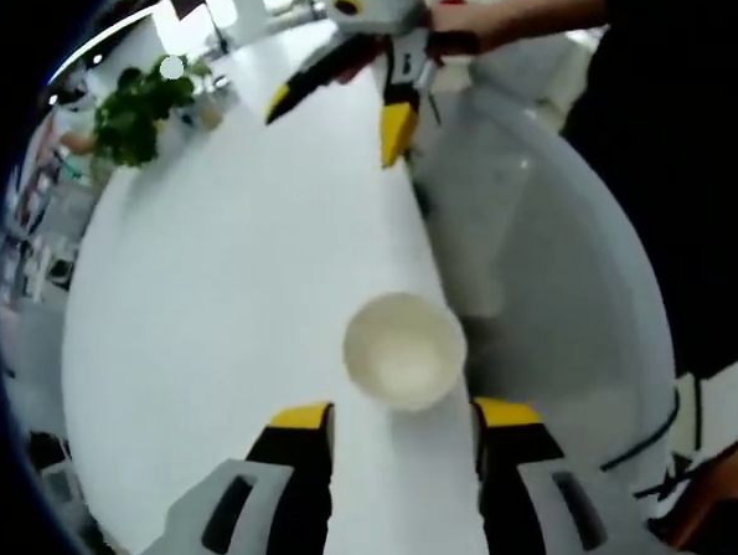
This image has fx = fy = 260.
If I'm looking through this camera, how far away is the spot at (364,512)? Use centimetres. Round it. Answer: It's roughly 19 cm from the lens.
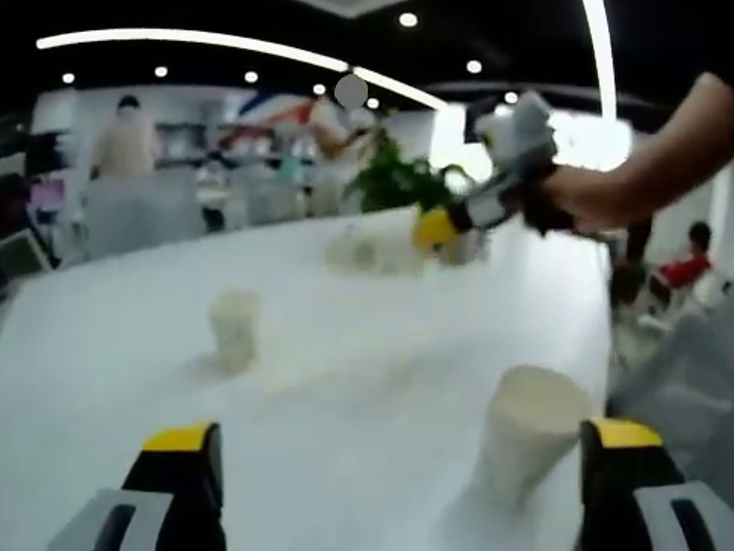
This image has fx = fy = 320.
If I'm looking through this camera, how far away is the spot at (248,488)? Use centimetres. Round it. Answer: It's roughly 21 cm from the lens.
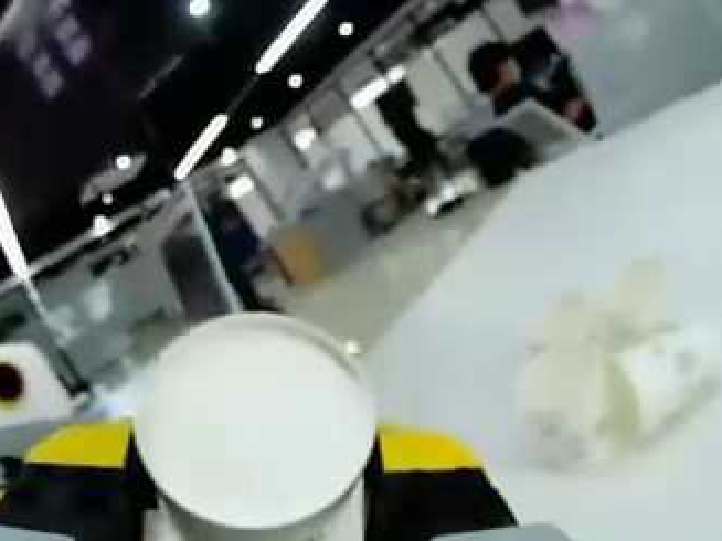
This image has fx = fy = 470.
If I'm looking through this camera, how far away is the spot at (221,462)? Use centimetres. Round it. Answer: It's roughly 9 cm from the lens.
